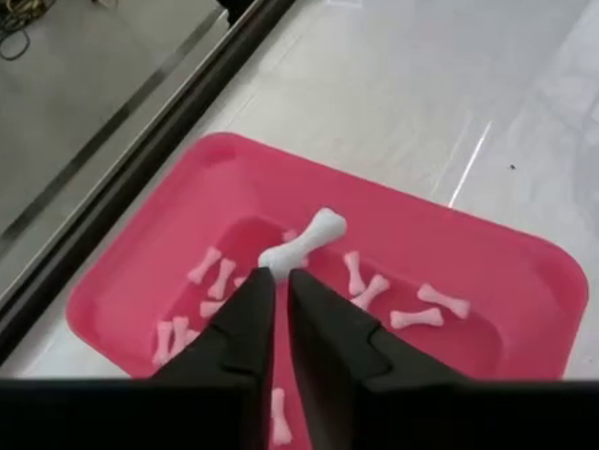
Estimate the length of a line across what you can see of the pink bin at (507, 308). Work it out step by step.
Actual size ≈ 19.4 cm
Edge pixels: (103, 254), (571, 257)
Size in the image = √((571 − 103)² + (257 − 254)²) = 468 px
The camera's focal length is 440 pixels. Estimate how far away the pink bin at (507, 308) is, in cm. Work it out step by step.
Distance = focal length × actual size / size in the image = 440 × 19.4 / 468 = 18.2 cm
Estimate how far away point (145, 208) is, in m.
0.219
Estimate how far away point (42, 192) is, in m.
1.590
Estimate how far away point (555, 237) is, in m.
0.228
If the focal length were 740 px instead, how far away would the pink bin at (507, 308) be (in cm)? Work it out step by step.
Distance = focal length × actual size / size in the image = 740 × 19.4 / 468 = 30.7 cm
